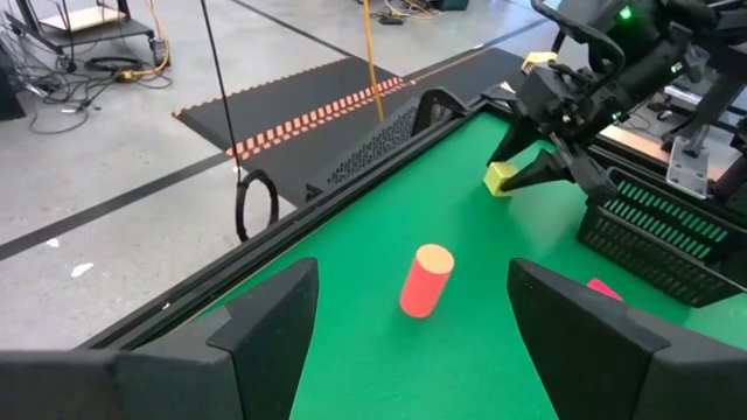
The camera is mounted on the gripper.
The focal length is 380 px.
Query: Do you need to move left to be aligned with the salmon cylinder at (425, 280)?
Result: No
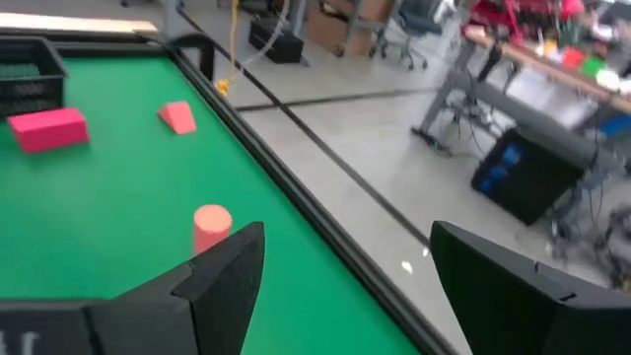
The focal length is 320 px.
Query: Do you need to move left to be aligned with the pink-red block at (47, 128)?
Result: Yes
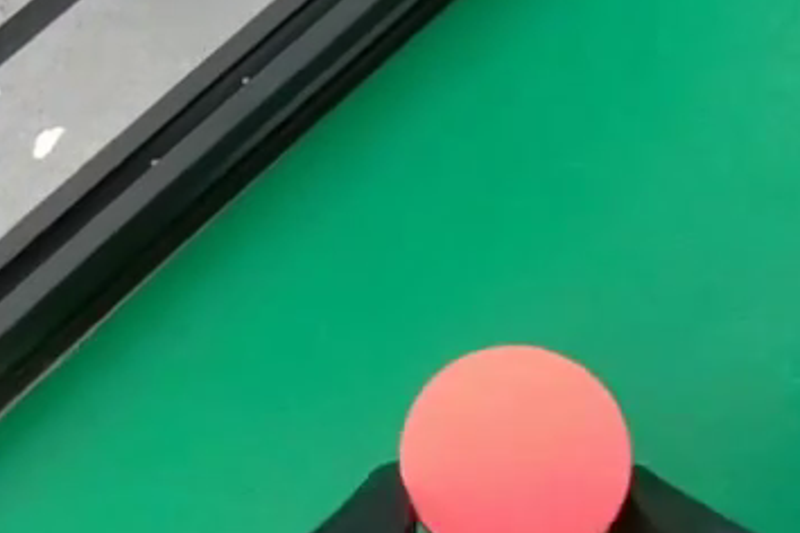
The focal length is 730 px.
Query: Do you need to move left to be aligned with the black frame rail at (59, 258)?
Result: Yes
